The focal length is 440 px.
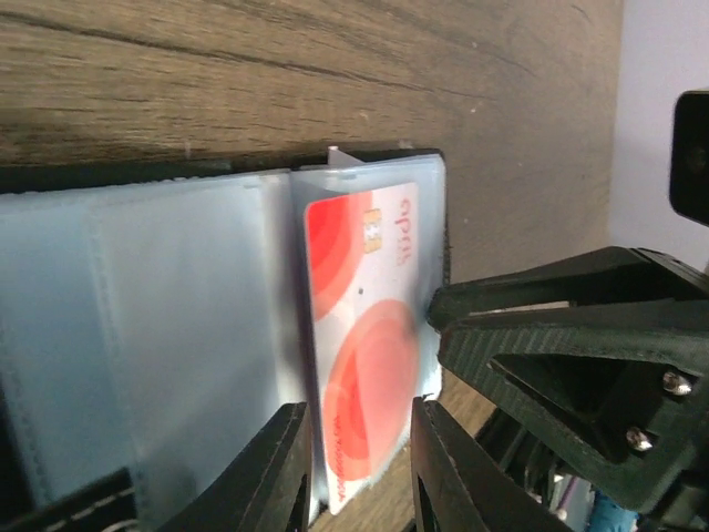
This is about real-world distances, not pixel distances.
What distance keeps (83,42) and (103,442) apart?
66 millimetres

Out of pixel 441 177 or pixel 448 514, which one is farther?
pixel 441 177

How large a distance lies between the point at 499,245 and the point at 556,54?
15.3 centimetres

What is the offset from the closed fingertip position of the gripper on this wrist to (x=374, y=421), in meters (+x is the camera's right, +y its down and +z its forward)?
(0.004, 0.011, 0.035)

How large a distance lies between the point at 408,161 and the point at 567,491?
0.43 m

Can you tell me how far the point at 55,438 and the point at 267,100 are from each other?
0.08 metres

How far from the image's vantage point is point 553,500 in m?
0.37

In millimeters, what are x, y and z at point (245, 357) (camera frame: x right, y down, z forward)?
(-24, 19, 93)

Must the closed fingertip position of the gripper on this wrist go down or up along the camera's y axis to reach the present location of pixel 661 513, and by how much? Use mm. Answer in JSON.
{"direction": "down", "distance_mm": 38}

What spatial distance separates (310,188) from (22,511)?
3.05 inches

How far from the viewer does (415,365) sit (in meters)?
0.15

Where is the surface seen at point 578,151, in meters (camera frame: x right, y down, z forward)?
(0.188, -0.101, 0.369)

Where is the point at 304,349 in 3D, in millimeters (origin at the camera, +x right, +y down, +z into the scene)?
(-14, 20, 109)

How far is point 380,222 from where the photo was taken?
121 millimetres

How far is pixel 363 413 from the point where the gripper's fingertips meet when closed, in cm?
3.0

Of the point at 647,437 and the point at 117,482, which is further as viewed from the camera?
the point at 647,437

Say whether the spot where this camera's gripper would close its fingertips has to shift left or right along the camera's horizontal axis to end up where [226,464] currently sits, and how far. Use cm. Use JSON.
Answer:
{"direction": "left", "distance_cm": 2.9}

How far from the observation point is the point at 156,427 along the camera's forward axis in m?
0.08

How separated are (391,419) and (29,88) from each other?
12.1cm

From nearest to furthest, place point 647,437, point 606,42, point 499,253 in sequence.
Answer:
1. point 647,437
2. point 499,253
3. point 606,42

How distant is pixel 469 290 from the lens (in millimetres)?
151

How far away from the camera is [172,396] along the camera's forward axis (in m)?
0.08

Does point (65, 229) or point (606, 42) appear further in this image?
point (606, 42)

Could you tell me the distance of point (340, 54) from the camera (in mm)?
121

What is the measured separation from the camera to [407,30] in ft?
0.48

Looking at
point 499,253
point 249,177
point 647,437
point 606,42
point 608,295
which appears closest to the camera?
point 249,177

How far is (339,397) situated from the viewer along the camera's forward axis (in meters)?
0.11
